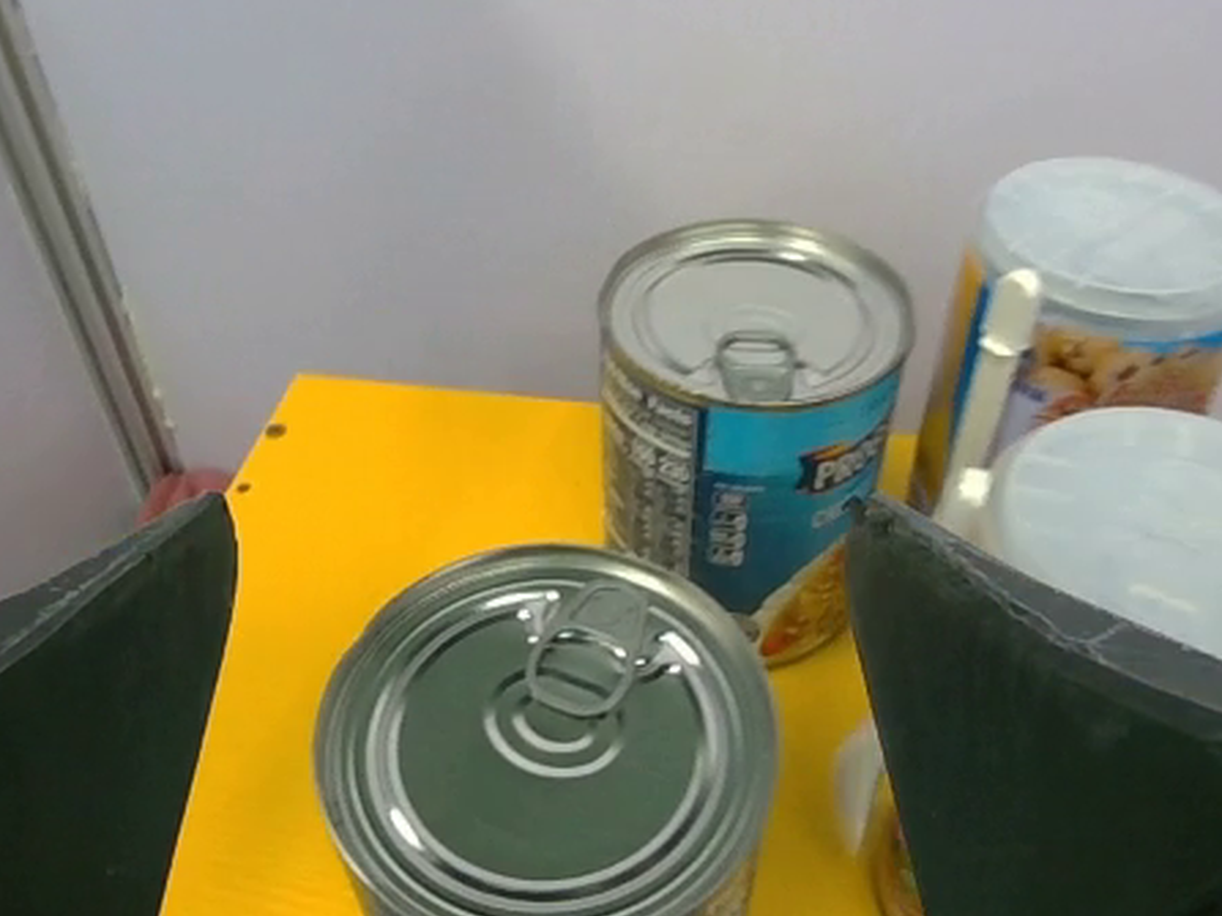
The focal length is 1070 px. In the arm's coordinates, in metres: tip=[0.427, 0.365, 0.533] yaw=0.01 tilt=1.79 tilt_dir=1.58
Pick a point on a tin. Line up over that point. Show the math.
Tin: at (545, 750)
Spot straight below the gripper: (552, 784)
Error right in the picture: about -0.002 m
Error up in the picture: about 0.007 m
Picture right, in the arm's axes = (cos(yaw), sin(yaw)) = (cos(0.01), sin(0.01)) = (1.000, 0.010)
Picture up, in the arm's axes = (-sin(yaw), cos(yaw)) = (-0.010, 1.000)
Move = error right * picture right + error up * picture up = -0.002 * (1.000, 0.010) + 0.007 * (-0.010, 1.000) = (-0.002, 0.007) m
Target = tip + move = (0.427, 0.365) + (-0.002, 0.007) = (0.425, 0.372) m
Distance to move = sqrt((-0.002)^2 + 0.007^2) = 0.007 m
Lined up to begin with (within 0.02 m)? 0.007 < 0.02, so yes
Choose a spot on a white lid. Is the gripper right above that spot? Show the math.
White lid: at (1141, 244)
Spot straight below the gripper: (552, 784)
Error right in the picture: about 0.140 m
Error up in the picture: about 0.112 m
Picture right, in the arm's axes = (cos(yaw), sin(yaw)) = (cos(0.01), sin(0.01)) = (1.000, 0.010)
Picture up, in the arm's axes = (-sin(yaw), cos(yaw)) = (-0.010, 1.000)
Move = error right * picture right + error up * picture up = 0.140 * (1.000, 0.010) + 0.112 * (-0.010, 1.000) = (0.139, 0.113) m
Target = tip + move = (0.427, 0.365) + (0.139, 0.113) = (0.566, 0.478) m
Distance to move = sqrt(0.139^2 + 0.113^2) = 0.179 m
Lined up (within 0.02 m)? 0.179 >= 0.02, so no
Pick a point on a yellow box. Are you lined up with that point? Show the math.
Yellow box: at (370, 485)
Spot straight below the gripper: (552, 784)
Error right in the picture: about -0.072 m
Error up in the picture: about 0.190 m
Picture right, in the arm's axes = (cos(yaw), sin(yaw)) = (cos(0.01), sin(0.01)) = (1.000, 0.010)
Picture up, in the arm's axes = (-sin(yaw), cos(yaw)) = (-0.010, 1.000)
Move = error right * picture right + error up * picture up = -0.072 * (1.000, 0.010) + 0.190 * (-0.010, 1.000) = (-0.074, 0.189) m
Target = tip + move = (0.427, 0.365) + (-0.074, 0.189) = (0.353, 0.554) m
Distance to move = sqrt((-0.074)^2 + 0.189^2) = 0.203 m
Lined up (within 0.02 m)? 0.203 >= 0.02, so no
